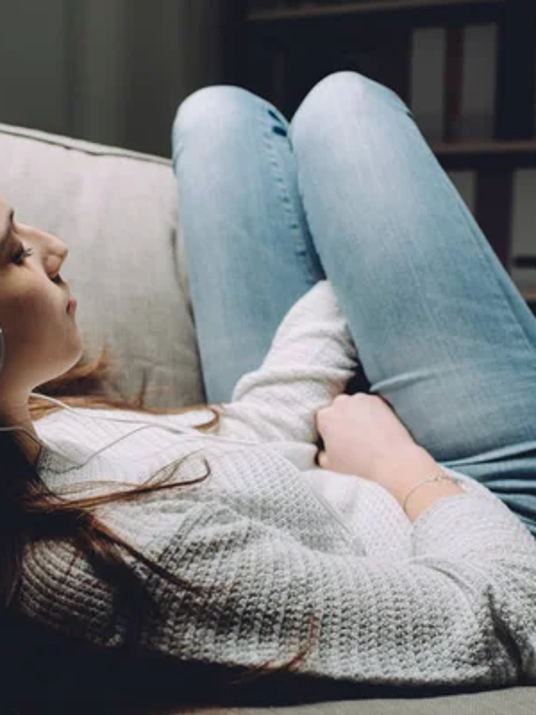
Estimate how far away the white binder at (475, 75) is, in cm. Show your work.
Opposite edges: (480, 24), (476, 139)
Physical span ≈ 25.4 cm
Apparent span = sqrt((480 - 476)^2 + (139 - 24)^2) = 115 px
Focal length ≈ 860 px
Distance from the camera = focal length * physical span / apparent span = 860 * 25.4 / 115 = 189.9 cm
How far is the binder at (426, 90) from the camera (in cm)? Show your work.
Opposite edges: (432, 27), (429, 140)
Physical span ≈ 25.3 cm
Apparent span = sqrt((432 - 429)^2 + (140 - 27)^2) = 113 px
Distance from the camera = focal length * physical span / apparent span = 860 * 25.3 / 113 = 192.5 cm
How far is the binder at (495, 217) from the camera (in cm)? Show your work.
Opposite edges: (511, 169), (506, 267)
Physical span ≈ 21.8 cm
Apparent span = sqrt((511 - 506)^2 + (267 - 169)^2) = 98 px
Distance from the camera = focal length * physical span / apparent span = 860 * 21.8 / 98 = 191.3 cm
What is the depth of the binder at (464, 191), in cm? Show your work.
Opposite edges: (470, 170), (470, 210)
Physical span ≈ 9.0 cm
Apparent span = 210 - 170 = 40 px
Distance from the camera = focal length * physical span / apparent span = 860 * 9.0 / 40 = 193.5 cm
